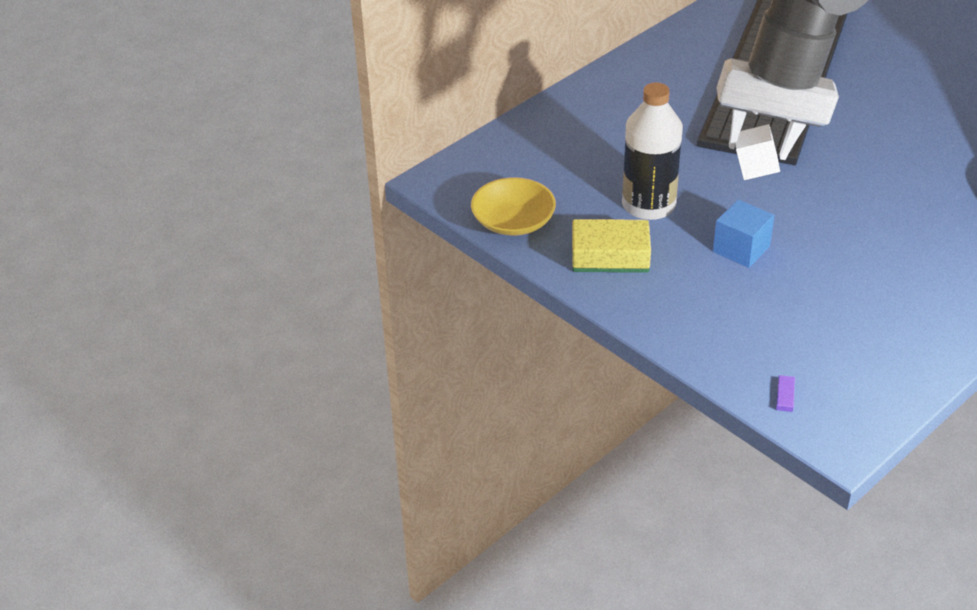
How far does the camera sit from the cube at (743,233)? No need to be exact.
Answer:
1.7 m
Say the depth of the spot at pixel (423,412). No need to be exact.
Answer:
2.2 m
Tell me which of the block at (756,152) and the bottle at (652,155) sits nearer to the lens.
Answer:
the block
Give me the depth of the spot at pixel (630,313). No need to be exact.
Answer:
1.7 m
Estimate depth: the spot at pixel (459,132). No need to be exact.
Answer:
1.9 m
